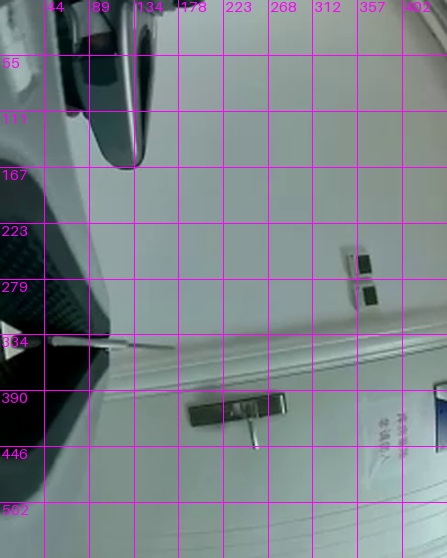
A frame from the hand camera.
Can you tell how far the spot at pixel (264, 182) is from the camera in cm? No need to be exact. 97 centimetres.
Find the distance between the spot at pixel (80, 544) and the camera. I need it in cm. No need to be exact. 77 centimetres.
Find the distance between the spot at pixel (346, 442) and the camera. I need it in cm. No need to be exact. 79 centimetres.
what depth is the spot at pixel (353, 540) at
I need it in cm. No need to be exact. 69 centimetres.
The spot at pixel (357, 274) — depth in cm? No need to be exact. 89 centimetres.
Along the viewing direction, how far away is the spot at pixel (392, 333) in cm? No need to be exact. 84 centimetres.
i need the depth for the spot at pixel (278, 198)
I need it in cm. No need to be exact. 96 centimetres.
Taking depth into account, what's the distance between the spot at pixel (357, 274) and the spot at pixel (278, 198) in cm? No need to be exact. 37 centimetres.
